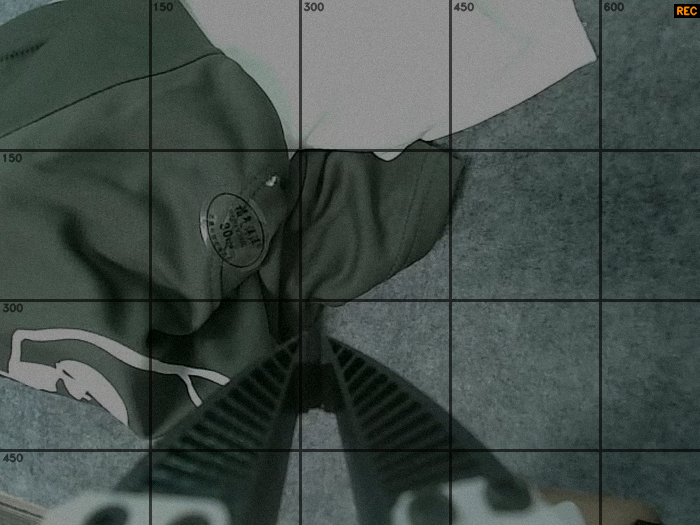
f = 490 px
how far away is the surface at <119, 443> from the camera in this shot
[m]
Looks like 0.286 meters.
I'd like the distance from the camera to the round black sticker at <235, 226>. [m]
Somewhere near 0.200 meters.
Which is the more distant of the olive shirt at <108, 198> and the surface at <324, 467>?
The surface at <324, 467> is further.
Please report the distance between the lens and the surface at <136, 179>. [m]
The camera is 0.195 meters from the surface at <136, 179>.
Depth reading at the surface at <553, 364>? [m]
The depth is 0.226 meters.
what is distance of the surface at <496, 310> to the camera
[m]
0.232 meters or so.
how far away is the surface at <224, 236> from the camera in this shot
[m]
That's 0.200 meters.
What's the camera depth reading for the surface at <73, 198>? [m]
About 0.192 meters from the camera.
